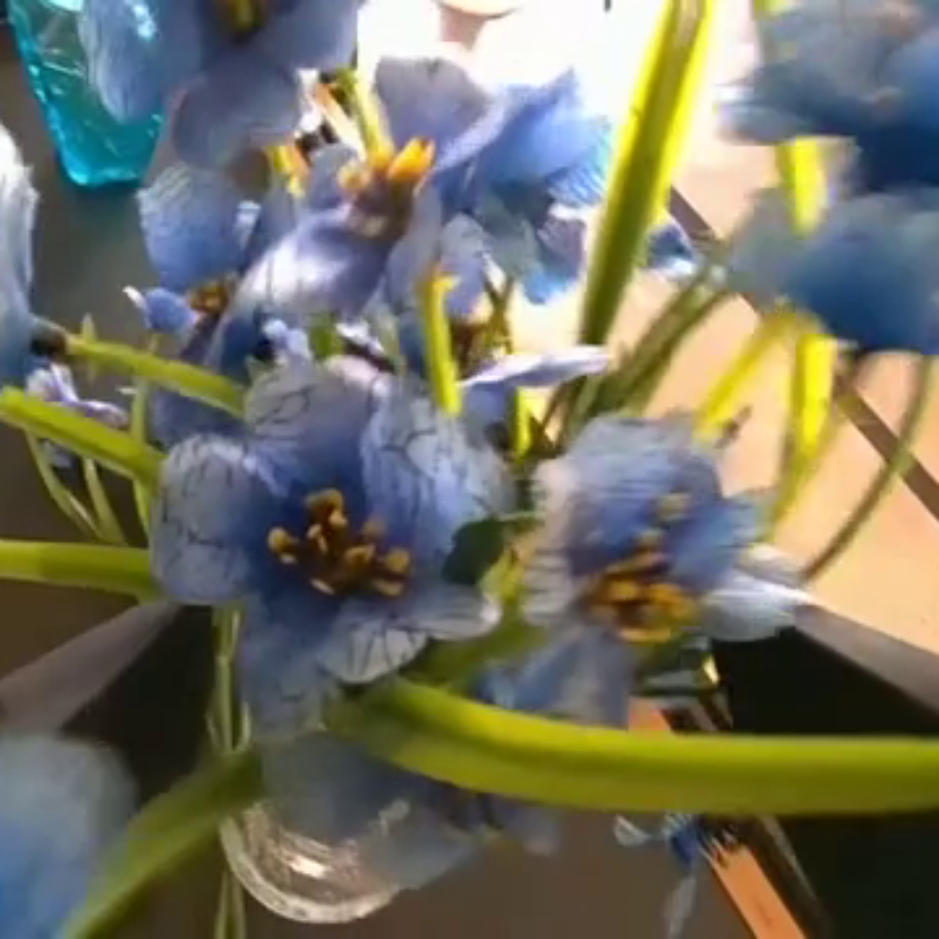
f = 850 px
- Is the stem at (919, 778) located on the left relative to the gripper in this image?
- nope
